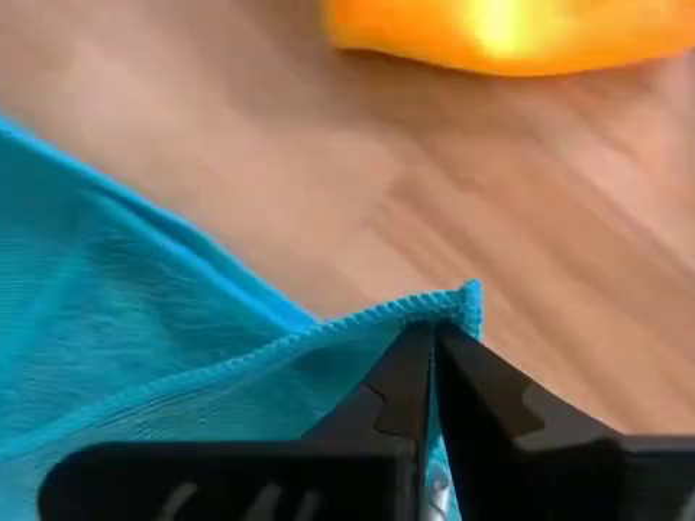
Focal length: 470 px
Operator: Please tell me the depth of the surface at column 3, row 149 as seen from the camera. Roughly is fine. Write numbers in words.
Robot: Fifteen centimetres
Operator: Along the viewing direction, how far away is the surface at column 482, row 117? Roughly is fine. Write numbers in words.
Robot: Fifteen centimetres
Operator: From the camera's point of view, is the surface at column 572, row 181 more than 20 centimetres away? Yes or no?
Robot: No
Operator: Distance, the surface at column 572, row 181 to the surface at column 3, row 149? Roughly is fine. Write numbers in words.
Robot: Eighteen centimetres
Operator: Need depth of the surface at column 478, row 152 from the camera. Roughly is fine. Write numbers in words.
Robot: Fifteen centimetres
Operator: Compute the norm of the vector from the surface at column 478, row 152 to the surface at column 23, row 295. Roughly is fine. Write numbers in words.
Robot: Fifteen centimetres
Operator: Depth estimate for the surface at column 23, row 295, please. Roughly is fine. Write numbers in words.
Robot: Fifteen centimetres
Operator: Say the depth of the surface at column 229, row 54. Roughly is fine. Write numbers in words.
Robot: Fifteen centimetres
